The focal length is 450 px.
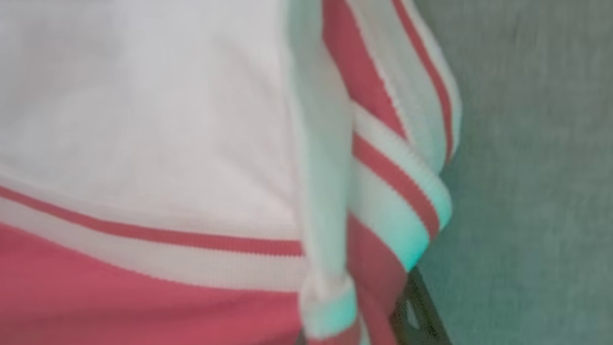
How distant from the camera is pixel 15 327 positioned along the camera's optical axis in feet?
0.551

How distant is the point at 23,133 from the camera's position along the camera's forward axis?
0.547 ft

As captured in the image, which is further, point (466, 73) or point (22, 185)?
point (22, 185)

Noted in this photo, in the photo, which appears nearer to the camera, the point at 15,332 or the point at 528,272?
the point at 528,272

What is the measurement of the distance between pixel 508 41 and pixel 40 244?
0.166m

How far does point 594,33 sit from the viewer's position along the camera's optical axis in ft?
0.389

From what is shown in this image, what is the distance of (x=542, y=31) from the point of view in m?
0.122

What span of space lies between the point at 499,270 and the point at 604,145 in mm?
45

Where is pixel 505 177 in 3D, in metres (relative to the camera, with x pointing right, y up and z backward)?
(0.057, -0.001, -0.123)

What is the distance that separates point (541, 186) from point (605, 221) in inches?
0.80

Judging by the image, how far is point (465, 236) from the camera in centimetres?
12.6

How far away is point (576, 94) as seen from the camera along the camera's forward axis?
0.119 m

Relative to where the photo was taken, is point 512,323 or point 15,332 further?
point 15,332

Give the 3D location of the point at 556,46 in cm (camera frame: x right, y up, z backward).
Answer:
(6.9, 3.5, -12.1)

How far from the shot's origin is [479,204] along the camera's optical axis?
0.125 m

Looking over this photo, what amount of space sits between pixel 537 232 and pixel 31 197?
167 millimetres

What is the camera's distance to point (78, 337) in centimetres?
16.4

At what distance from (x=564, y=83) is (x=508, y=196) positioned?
0.113 feet

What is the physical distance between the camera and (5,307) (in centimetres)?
16.3

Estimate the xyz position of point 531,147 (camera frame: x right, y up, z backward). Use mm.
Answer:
(63, 7, -122)

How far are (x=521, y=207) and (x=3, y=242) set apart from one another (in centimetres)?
18.0
